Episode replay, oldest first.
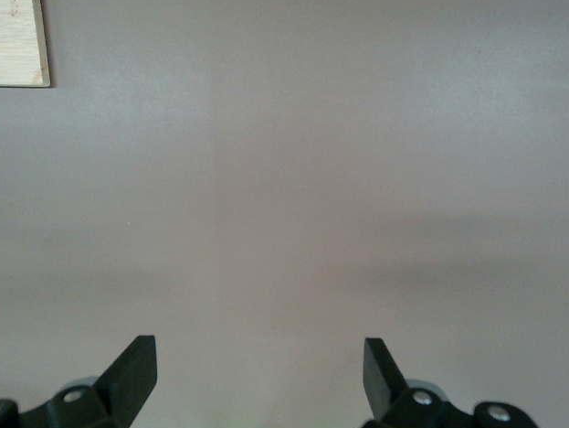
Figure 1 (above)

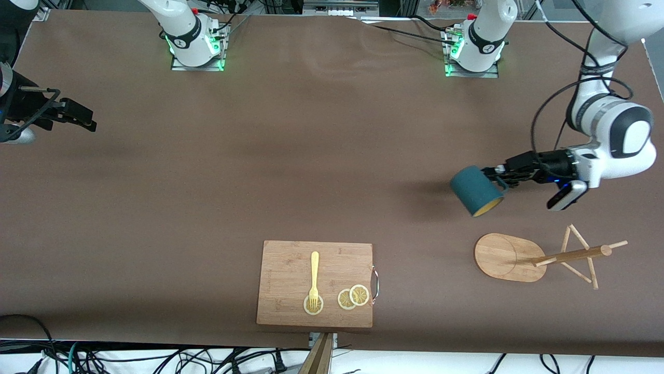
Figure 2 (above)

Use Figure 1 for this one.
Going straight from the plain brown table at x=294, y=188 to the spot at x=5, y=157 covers 44.7 cm.
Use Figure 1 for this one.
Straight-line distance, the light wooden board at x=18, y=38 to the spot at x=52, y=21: 5.4 cm.
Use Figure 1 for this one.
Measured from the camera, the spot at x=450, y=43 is 49.9 cm away.
